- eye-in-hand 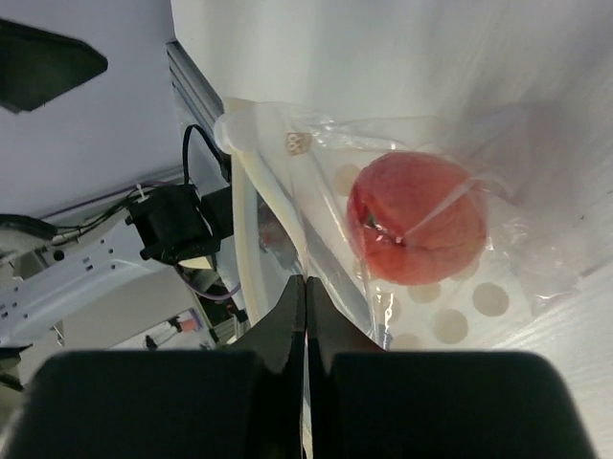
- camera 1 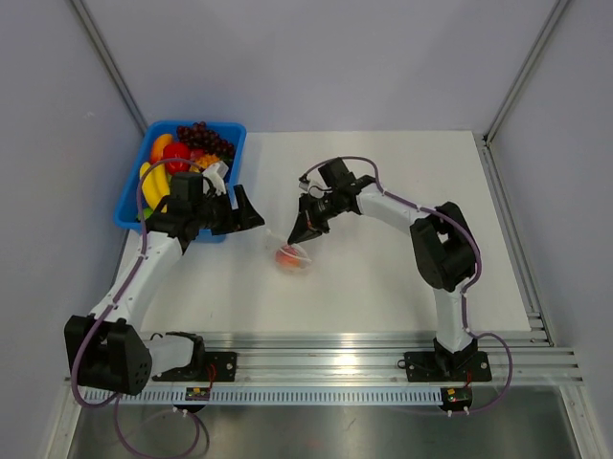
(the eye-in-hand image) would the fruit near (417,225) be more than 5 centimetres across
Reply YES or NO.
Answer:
YES
